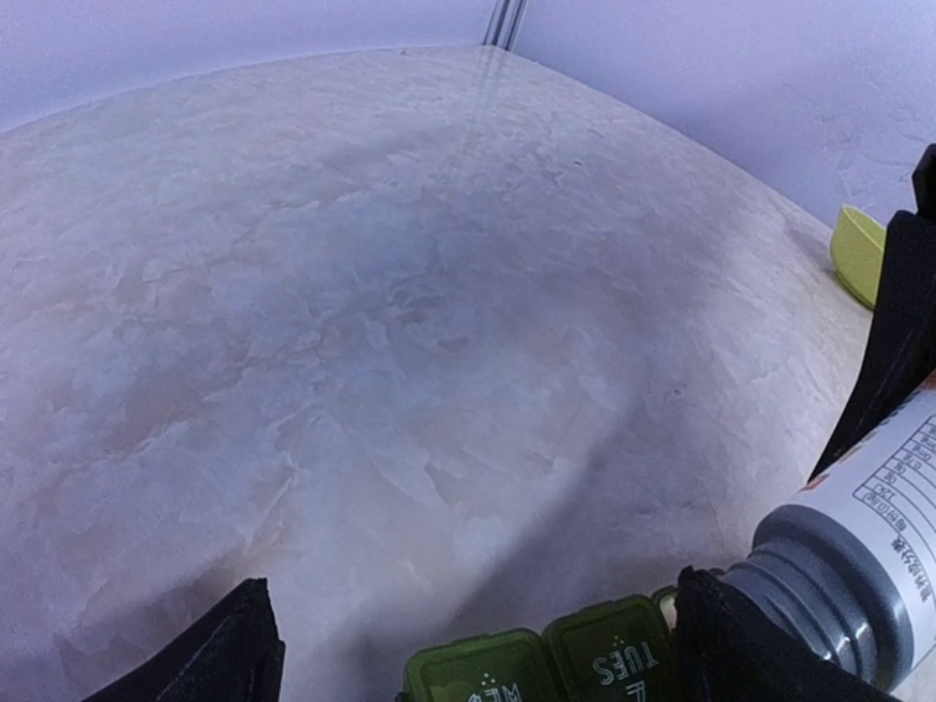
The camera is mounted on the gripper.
Where does the bottle sit laterally compared with the fingertips?
0.064 m right
